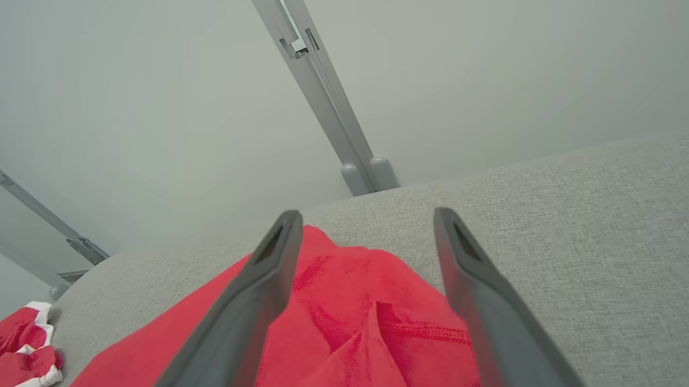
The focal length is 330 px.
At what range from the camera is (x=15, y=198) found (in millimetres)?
1015

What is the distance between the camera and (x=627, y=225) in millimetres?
215

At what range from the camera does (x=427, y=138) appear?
2.006 ft

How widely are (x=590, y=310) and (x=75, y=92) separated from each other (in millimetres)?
932

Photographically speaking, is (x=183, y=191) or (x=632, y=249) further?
(x=183, y=191)

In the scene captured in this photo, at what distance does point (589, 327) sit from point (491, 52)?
0.43 m

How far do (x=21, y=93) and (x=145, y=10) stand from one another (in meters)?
0.44

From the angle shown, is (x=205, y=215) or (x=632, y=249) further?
(x=205, y=215)

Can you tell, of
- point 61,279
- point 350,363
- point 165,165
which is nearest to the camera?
point 350,363

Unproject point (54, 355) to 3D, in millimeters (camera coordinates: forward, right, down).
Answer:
(367, -322, 180)

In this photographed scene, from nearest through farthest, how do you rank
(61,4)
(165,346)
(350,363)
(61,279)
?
(350,363), (165,346), (61,4), (61,279)

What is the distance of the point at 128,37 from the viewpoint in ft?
1.97

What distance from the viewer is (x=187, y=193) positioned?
858mm

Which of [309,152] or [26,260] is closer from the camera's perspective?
[309,152]

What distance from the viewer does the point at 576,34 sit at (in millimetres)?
446

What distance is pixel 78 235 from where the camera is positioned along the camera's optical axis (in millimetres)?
1113

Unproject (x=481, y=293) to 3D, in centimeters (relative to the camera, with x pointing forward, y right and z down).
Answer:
(7.4, 3.1, 2.3)

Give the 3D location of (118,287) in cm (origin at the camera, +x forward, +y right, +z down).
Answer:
(45.0, -30.2, 12.7)

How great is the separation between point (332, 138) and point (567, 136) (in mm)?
418

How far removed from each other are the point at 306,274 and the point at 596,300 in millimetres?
187

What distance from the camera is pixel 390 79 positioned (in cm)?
55.1

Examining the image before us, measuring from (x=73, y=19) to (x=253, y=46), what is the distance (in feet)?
1.13

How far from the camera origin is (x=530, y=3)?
1.430 ft
